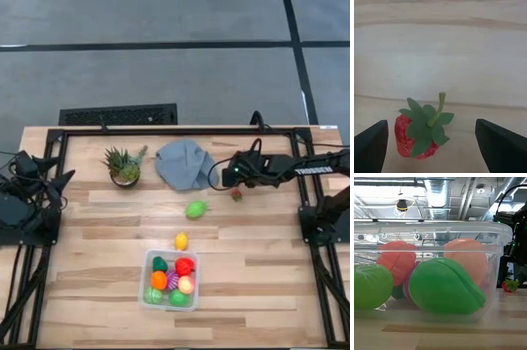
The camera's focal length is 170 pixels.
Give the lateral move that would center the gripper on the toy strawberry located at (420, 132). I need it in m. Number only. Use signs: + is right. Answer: -0.008
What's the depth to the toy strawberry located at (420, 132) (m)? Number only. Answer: 0.101
